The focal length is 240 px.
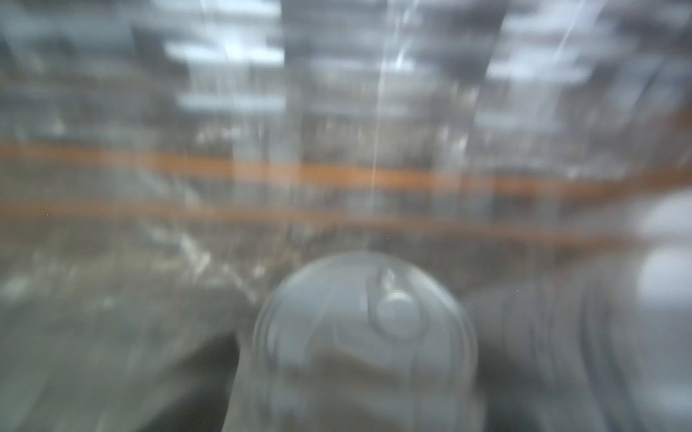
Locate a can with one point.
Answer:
[365, 329]

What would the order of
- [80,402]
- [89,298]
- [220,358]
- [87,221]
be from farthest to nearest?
1. [87,221]
2. [89,298]
3. [80,402]
4. [220,358]

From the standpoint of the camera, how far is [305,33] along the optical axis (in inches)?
11.15

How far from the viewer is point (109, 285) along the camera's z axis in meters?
0.162

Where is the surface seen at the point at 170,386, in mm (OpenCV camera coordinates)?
(-100, 89, 140)

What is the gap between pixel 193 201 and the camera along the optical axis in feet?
0.613

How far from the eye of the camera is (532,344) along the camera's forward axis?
6.07 inches

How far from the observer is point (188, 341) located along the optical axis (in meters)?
0.150

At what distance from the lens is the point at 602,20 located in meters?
0.283

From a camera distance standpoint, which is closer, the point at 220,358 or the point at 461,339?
the point at 220,358

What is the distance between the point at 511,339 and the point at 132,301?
247 mm

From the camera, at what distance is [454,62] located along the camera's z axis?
0.277 m

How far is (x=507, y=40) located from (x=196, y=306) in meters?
0.413

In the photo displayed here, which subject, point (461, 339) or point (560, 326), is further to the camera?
point (560, 326)

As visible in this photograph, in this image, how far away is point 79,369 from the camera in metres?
0.143

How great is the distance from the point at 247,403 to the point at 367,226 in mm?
126

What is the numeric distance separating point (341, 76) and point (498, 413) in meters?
0.281

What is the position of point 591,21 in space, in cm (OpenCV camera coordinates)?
(29.0, -21.9, 28.2)
